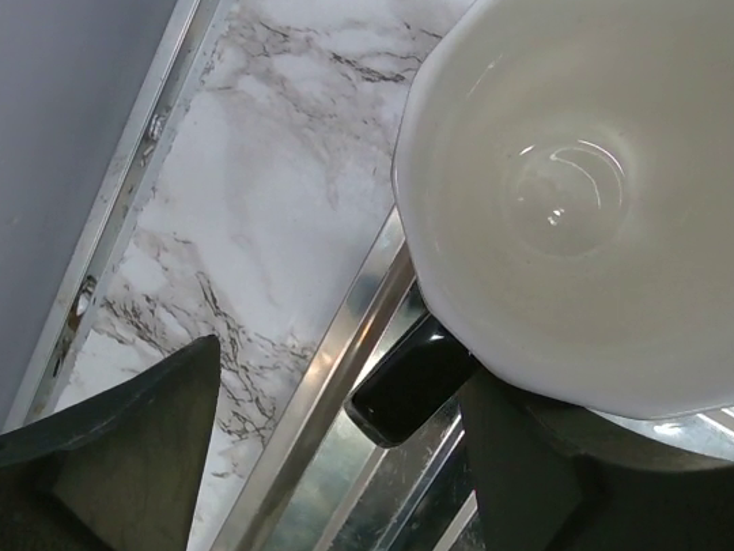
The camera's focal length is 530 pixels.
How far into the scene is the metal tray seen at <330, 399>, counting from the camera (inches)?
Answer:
8.9 inches.
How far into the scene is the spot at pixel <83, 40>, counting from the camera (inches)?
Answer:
8.8 inches.
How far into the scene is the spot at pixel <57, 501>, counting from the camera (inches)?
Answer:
2.6 inches.
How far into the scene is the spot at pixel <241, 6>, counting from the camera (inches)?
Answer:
8.5 inches.
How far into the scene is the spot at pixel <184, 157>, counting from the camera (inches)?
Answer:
9.0 inches.
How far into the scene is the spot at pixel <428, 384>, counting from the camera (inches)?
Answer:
4.4 inches.
